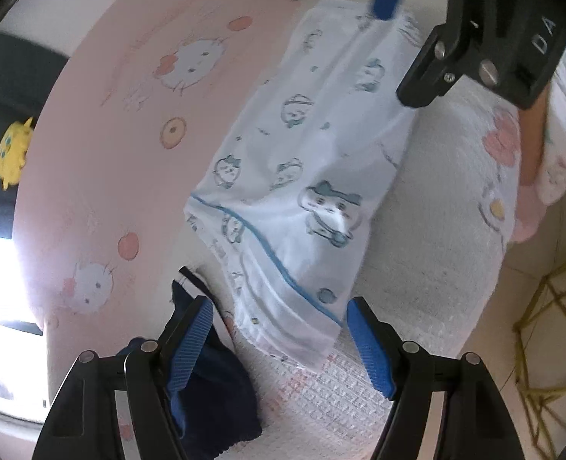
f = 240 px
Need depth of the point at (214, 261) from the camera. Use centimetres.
about 25.9 cm
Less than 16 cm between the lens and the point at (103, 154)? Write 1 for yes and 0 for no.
0
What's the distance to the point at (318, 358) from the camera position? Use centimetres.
about 13.9 cm
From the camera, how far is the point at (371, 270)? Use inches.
about 5.8 in
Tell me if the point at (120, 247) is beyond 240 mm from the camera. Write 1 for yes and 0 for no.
1
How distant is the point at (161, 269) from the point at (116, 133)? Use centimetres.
about 33.4 cm
